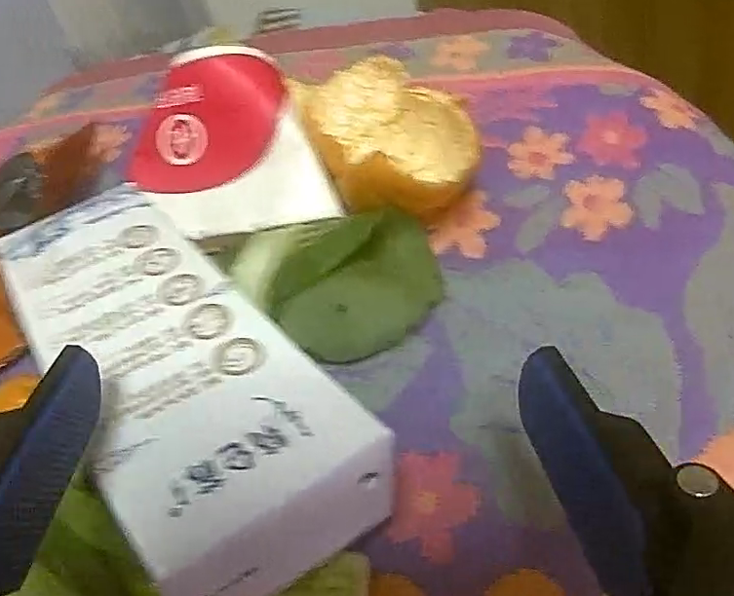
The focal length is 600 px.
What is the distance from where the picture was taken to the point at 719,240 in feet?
0.568

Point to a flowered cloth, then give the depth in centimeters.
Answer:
[657,251], 17.9 centimeters

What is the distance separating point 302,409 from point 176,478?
29 millimetres

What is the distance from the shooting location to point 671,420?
0.146 m

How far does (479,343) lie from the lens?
179mm

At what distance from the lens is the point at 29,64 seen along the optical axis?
1.721m

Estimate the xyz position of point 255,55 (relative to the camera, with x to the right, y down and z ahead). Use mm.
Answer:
(-43, -95, 219)

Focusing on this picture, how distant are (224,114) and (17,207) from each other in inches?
4.17

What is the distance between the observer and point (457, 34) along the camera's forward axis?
289 mm

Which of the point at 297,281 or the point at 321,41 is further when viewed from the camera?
the point at 321,41

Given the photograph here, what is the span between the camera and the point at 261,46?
33.8cm

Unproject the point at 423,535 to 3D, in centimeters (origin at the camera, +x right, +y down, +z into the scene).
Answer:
(1.5, 6.2, 14.8)

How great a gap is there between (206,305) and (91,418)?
45 millimetres

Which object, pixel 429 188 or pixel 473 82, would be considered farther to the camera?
pixel 473 82

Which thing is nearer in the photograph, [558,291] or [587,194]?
[558,291]

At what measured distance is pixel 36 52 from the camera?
1703 millimetres

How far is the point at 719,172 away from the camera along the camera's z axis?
0.621ft

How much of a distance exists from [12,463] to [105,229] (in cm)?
10.2
